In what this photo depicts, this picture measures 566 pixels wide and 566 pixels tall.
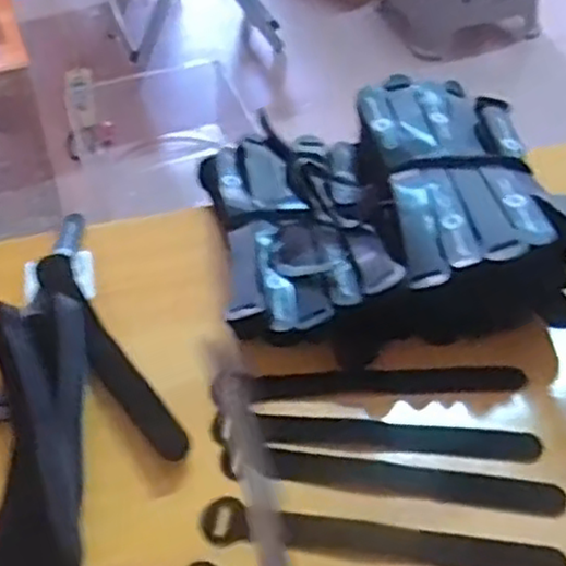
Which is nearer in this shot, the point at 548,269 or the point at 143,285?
the point at 548,269

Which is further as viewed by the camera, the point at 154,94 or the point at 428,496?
the point at 154,94

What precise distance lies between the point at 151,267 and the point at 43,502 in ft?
0.72

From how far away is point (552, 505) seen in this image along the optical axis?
439 millimetres

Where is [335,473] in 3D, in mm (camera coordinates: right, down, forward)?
(31, 114, 469)

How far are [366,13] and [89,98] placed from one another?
0.71 meters

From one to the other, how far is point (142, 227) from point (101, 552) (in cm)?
28.0

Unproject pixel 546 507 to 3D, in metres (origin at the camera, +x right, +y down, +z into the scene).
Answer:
(0.148, 0.126, 0.439)

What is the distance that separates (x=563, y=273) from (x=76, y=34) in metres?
1.66

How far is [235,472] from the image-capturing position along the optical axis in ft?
1.54

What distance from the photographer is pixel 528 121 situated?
1.80m

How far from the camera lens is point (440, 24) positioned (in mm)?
1774

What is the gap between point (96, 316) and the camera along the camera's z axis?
1.794ft

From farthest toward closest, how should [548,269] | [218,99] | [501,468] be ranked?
1. [218,99]
2. [548,269]
3. [501,468]

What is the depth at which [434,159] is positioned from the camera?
1.791ft

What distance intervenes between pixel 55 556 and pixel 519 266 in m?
0.33

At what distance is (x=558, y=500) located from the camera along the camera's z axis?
1.448 feet

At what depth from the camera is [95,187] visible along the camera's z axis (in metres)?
1.50

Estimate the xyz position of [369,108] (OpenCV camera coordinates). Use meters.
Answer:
(0.064, -0.130, 0.586)

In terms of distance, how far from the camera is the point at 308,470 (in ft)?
1.54

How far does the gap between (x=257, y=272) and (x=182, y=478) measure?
0.15 metres

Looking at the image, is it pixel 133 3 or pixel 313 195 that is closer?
pixel 313 195

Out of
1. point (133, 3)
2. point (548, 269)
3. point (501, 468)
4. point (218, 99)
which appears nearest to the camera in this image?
point (501, 468)
